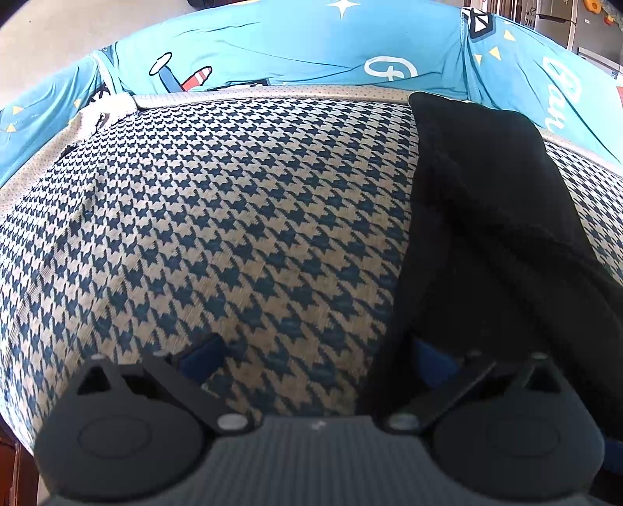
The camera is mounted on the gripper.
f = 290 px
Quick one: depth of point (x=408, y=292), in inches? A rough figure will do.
about 6 in
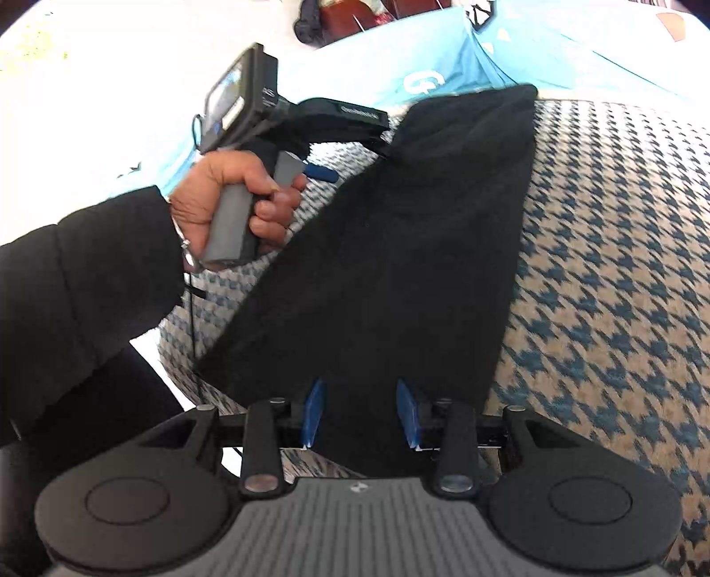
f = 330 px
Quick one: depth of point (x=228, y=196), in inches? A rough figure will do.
about 9 in
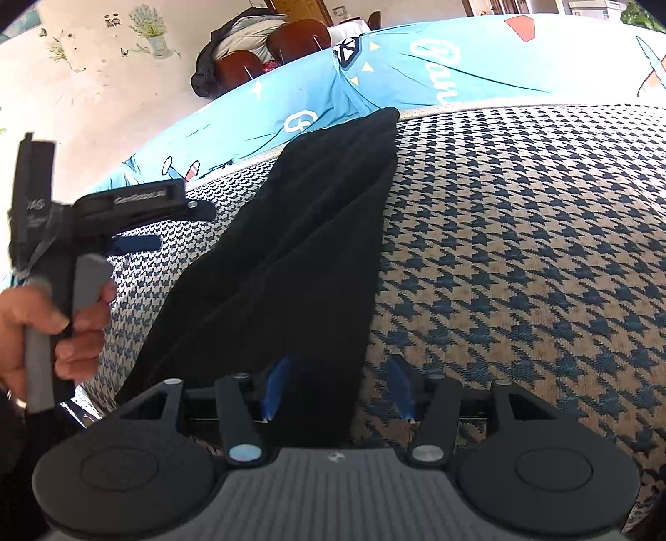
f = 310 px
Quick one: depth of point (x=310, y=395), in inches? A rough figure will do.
about 6 in
